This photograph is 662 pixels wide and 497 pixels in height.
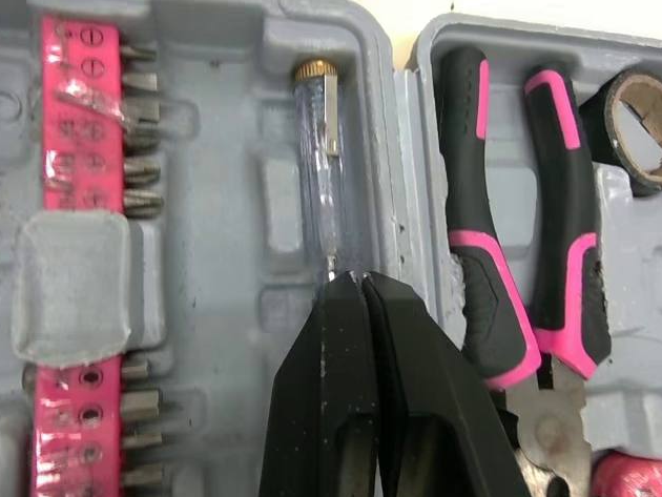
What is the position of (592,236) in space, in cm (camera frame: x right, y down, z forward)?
(8.1, -0.4, 12.6)

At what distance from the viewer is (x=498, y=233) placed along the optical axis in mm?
128

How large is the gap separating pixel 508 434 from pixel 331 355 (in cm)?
7.6

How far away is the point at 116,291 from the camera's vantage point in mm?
86

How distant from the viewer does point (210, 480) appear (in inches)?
3.69

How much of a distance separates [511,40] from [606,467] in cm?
13.5

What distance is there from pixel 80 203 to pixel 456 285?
9.3 centimetres

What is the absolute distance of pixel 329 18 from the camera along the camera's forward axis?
0.107 meters

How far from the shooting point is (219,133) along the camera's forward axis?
0.108m

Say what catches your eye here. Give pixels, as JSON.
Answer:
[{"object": "clear-barrelled tester screwdriver", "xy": [315, 175]}]

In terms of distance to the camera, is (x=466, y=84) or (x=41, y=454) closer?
(x=41, y=454)

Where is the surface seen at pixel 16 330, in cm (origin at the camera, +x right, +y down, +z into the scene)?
(-6.4, 1.7, 8.2)

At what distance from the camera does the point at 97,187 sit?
0.089m

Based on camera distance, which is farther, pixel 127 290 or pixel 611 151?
pixel 611 151

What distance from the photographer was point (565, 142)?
5.00 inches

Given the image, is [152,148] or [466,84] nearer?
[152,148]

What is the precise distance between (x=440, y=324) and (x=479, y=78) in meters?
0.073

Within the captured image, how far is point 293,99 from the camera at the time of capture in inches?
4.52
